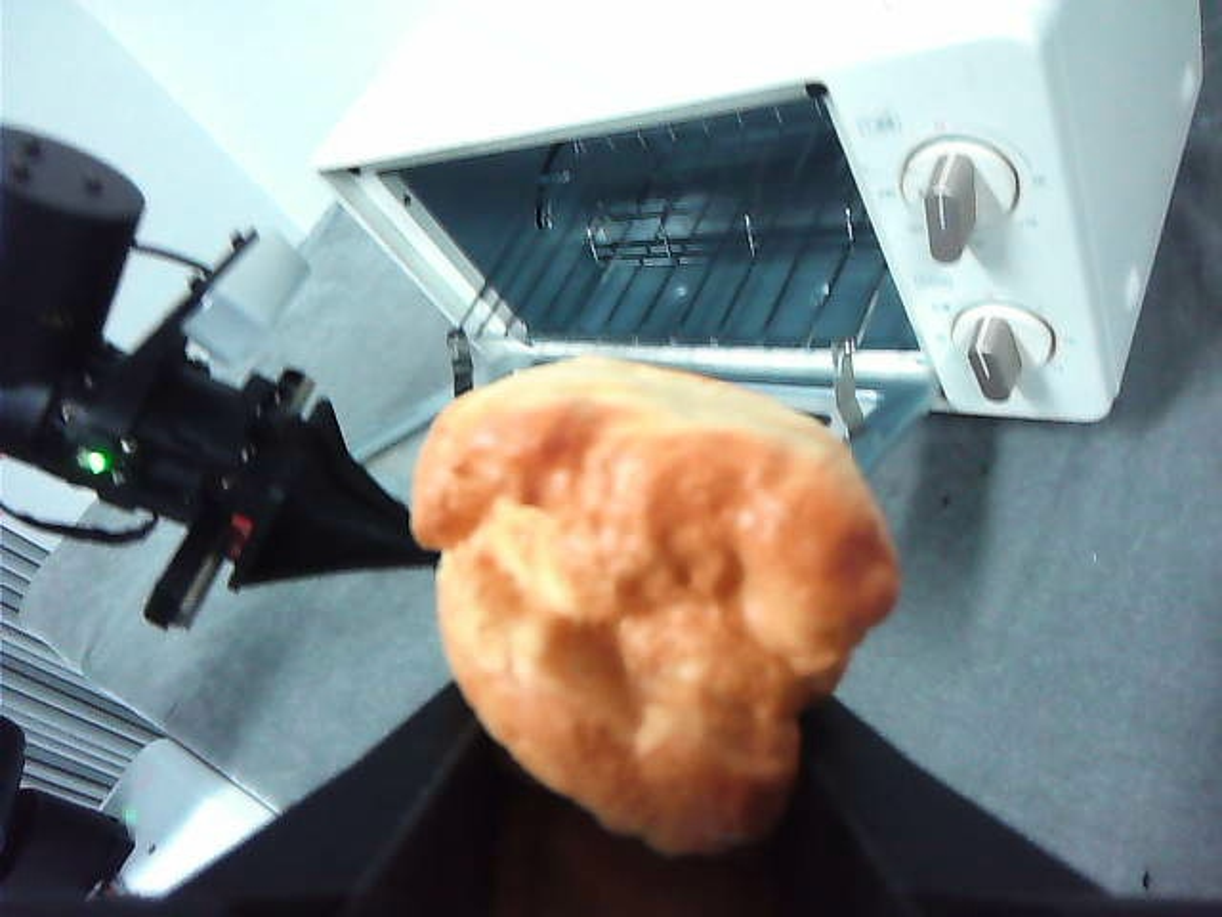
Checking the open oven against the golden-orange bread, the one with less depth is the golden-orange bread.
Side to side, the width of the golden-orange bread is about 5 cm.
